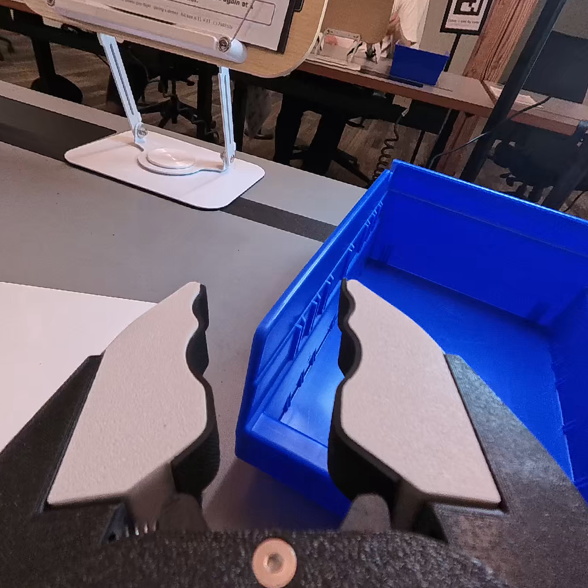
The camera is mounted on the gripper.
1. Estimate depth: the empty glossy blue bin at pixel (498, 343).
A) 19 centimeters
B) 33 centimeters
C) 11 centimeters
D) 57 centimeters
B
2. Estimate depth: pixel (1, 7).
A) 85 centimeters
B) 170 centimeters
B
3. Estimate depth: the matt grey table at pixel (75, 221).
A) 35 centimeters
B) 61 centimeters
A
